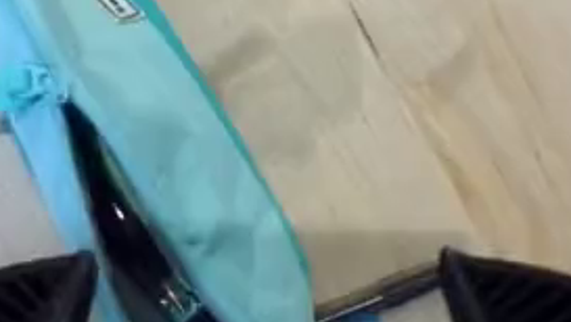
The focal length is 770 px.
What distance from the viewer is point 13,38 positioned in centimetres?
30.0

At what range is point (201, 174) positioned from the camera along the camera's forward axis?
0.311 m

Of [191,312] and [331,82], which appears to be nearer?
[191,312]

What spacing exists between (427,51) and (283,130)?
0.085 meters

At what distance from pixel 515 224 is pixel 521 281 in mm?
233

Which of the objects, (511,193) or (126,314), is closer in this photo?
(126,314)

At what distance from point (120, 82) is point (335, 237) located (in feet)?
0.471

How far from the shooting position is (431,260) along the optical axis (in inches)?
15.59

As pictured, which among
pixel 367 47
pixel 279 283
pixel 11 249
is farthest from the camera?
pixel 367 47

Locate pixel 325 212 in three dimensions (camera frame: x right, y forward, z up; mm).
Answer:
(20, 390, -26)

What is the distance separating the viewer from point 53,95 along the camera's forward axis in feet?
0.958

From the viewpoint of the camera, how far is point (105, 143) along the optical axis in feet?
0.976

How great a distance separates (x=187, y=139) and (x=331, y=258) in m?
0.116

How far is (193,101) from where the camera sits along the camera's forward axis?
325mm

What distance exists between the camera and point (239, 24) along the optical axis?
0.390 metres

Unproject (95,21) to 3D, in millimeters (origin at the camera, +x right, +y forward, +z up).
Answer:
(-80, 321, 58)

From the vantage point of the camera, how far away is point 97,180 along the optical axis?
31.9cm

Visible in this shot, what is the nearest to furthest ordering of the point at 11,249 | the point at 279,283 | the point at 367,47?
the point at 279,283 → the point at 11,249 → the point at 367,47

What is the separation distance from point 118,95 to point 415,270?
18.2cm

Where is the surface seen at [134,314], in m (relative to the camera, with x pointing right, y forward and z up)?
(-0.065, 0.325, -0.067)

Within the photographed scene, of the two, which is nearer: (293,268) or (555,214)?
(293,268)

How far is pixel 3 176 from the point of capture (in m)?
0.372

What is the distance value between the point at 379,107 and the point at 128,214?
0.143 m
